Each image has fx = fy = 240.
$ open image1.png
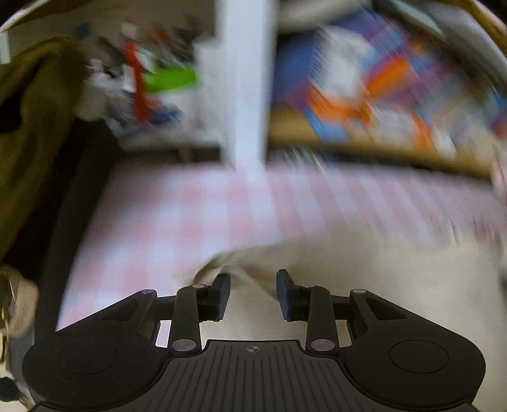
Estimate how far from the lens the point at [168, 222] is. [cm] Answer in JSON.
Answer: {"value_cm": 23.1}
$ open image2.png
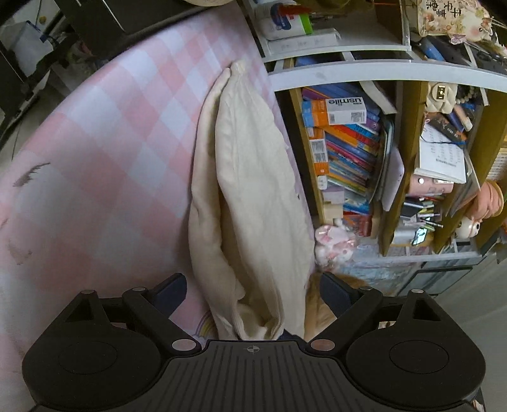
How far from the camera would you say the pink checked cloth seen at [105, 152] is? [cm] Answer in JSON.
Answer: {"value_cm": 10.8}
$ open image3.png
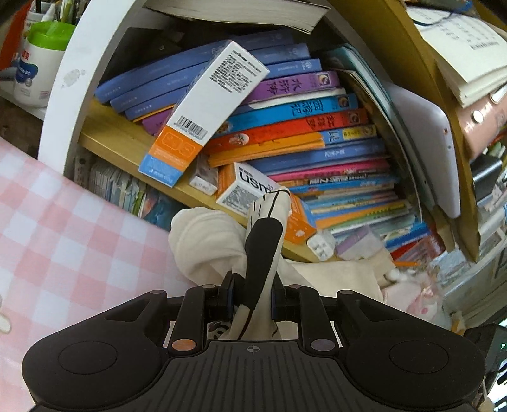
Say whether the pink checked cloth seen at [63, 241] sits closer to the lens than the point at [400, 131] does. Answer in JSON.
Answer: {"value": true}
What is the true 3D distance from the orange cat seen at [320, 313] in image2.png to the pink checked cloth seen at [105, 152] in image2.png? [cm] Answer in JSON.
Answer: {"value_cm": 71.1}
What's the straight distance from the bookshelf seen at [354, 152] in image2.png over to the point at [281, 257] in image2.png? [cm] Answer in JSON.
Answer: {"value_cm": 44.2}
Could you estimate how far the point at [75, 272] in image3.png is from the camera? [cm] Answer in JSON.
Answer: {"value_cm": 14.2}
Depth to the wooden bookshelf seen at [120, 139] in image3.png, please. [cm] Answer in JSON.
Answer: {"value_cm": 21.1}
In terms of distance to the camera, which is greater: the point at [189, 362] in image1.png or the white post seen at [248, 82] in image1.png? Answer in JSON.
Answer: {"value": "white post seen at [248, 82] in image1.png"}
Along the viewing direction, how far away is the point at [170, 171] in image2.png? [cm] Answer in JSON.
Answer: {"value_cm": 16.2}
